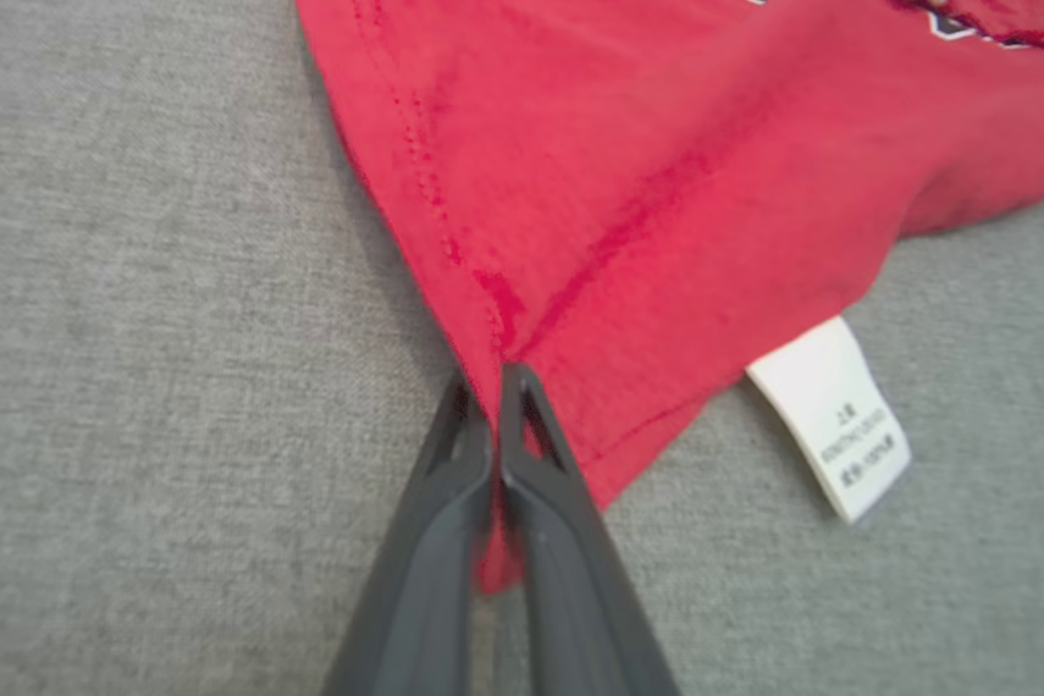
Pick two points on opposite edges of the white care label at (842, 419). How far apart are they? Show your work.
Real size ≈ 3.2 cm
Endpoints: (792, 341), (888, 489)
Apparent size = √((888 - 792)² + (489 - 341)²) = 176 px
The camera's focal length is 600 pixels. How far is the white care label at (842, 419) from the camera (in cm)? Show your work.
Depth = focal length × real size / apparent size = 600 × 3.2 / 176 = 10.9 cm
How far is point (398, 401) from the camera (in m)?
0.098
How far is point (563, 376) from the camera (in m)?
0.107
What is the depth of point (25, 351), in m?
0.088
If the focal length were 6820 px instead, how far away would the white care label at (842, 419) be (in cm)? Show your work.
Depth = focal length × real size / apparent size = 6820 × 3.2 / 176 = 124.0 cm
